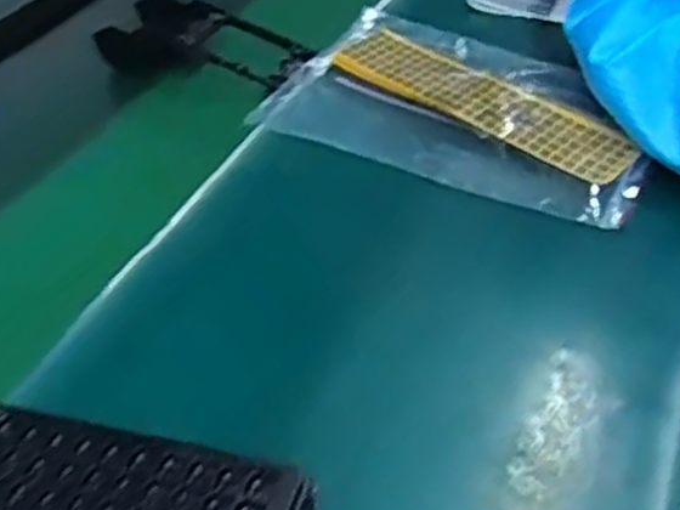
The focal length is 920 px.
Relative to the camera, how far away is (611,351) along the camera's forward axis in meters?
0.56

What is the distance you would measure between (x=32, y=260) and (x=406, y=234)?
30.9 centimetres

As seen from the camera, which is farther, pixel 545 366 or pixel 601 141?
pixel 601 141

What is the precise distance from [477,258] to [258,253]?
0.15 m

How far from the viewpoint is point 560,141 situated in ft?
2.11

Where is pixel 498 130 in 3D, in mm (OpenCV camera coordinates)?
(114, -90, 653)

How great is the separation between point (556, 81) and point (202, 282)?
324 mm

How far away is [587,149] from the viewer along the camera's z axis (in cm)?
63.4

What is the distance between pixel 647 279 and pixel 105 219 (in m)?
0.43

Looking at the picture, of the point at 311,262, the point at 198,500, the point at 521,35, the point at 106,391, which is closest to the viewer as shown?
the point at 198,500

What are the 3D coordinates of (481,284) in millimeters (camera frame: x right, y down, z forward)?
(92, 19, 594)

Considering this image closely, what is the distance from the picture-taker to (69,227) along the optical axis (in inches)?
29.69

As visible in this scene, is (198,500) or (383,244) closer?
(198,500)

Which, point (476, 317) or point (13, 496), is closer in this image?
point (13, 496)

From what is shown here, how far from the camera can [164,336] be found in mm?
576

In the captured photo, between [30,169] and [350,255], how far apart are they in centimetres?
31.0

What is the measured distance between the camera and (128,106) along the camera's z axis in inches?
31.34

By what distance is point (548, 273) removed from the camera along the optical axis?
0.58 meters

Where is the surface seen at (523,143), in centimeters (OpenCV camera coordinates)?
(13.1, -7.9, 64.4)

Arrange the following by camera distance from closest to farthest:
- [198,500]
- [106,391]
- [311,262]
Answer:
[198,500], [106,391], [311,262]

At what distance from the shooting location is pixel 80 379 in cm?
55.1

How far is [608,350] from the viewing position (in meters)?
0.56

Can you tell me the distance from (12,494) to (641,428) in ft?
0.97
